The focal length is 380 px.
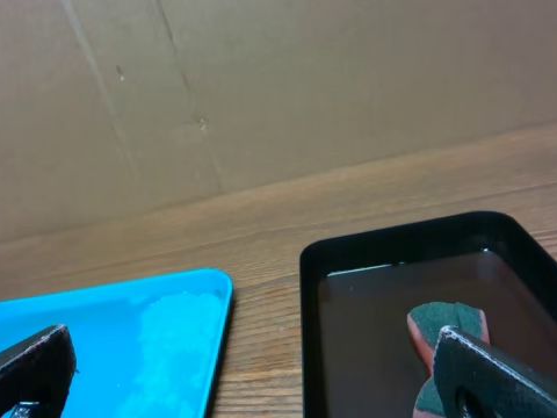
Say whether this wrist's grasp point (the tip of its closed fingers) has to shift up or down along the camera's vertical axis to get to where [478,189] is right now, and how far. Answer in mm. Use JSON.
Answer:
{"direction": "up", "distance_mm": 57}

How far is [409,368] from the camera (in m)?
0.278

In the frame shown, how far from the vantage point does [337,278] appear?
0.380 metres

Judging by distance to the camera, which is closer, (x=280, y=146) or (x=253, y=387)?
(x=253, y=387)

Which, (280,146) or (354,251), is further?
(280,146)

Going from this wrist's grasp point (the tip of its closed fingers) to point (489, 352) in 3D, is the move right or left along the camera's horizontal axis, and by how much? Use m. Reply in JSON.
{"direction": "right", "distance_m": 0.050}

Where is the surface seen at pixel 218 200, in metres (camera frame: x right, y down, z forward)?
(-0.103, -0.015, 0.636)

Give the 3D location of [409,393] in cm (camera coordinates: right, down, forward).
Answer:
(8.8, 12.5, 26.2)

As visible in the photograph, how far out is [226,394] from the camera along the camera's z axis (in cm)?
29.7

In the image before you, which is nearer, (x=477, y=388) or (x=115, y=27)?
(x=477, y=388)

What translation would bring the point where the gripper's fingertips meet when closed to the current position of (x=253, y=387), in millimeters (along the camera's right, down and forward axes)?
(-13, 107, 203)

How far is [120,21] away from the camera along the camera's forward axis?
54.1 centimetres

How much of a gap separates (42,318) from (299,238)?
1.105 feet

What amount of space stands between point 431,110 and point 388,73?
88 mm

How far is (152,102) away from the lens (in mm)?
593

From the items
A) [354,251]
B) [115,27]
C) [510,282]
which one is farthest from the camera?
[115,27]

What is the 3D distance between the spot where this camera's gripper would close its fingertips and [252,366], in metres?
0.241

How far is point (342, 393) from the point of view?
27.3cm

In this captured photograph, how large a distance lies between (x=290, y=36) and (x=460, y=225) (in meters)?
0.353

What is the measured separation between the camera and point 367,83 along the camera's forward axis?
0.565 m

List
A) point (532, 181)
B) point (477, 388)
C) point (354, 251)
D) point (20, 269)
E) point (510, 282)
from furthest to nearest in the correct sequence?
point (20, 269) > point (532, 181) > point (354, 251) > point (510, 282) > point (477, 388)

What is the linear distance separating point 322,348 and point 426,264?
0.135m

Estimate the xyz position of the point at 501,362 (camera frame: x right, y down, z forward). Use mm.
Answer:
(42, 29, 75)

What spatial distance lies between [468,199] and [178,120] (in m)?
0.434

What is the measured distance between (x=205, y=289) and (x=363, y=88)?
372mm

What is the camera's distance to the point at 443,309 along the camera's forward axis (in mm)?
281

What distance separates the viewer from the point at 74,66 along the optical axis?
57.2cm
